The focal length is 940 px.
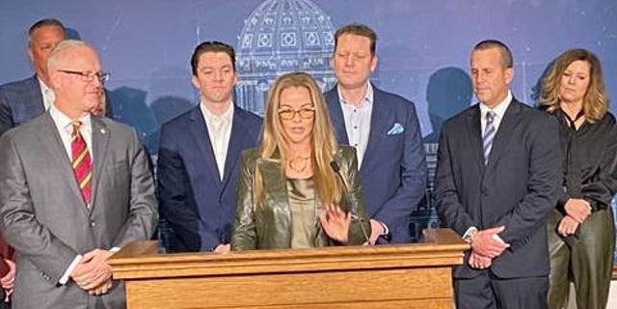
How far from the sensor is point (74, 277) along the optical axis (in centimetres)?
325

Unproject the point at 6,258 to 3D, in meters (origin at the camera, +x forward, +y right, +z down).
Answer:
(3.97, -1.28, 0.44)

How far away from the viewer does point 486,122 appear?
4.15 metres

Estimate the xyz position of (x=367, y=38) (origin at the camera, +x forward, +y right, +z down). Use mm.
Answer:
(4180, 264, -517)

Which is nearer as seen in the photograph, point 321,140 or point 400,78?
point 321,140

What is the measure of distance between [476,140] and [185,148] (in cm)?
129

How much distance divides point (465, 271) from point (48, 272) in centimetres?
176

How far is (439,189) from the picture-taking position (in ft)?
13.6

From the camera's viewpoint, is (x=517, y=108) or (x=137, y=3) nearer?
(x=517, y=108)

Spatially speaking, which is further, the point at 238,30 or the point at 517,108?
the point at 238,30

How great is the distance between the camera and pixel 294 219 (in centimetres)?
329

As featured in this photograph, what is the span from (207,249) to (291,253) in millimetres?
1520

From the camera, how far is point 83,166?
11.0ft

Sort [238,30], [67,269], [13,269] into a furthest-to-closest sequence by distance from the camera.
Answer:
[238,30], [13,269], [67,269]

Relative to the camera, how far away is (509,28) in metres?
4.93

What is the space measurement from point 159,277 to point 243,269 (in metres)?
0.23

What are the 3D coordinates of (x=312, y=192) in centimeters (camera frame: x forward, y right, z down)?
(329, 2, 13)

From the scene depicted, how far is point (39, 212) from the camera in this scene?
3.30 metres

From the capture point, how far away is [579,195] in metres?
4.47

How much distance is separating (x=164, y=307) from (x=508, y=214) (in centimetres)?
185

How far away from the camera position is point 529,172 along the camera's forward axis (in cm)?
402

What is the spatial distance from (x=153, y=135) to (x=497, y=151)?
1.87 m

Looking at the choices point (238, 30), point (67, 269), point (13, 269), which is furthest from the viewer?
point (238, 30)
